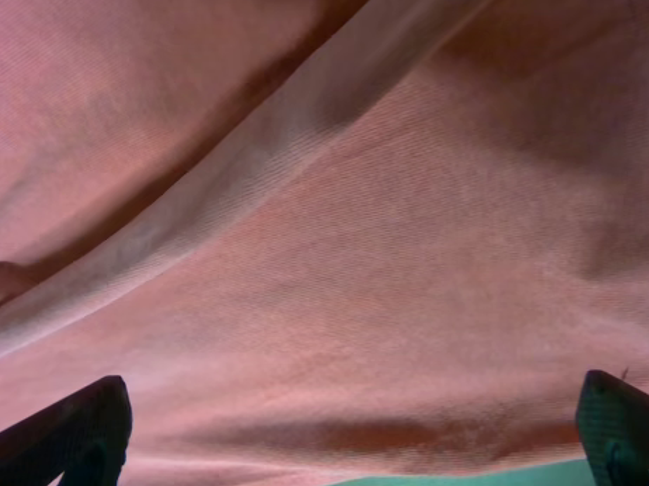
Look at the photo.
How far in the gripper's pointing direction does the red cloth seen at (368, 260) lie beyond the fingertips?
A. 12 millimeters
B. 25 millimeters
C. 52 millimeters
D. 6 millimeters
C

